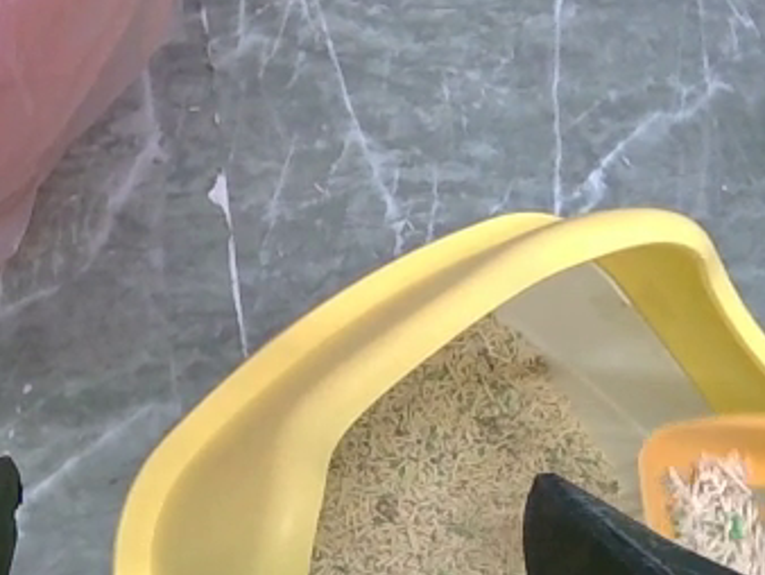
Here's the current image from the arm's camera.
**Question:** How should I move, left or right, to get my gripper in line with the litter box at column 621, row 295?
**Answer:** right

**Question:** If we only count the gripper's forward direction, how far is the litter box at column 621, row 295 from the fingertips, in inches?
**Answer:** roughly 8.3 in

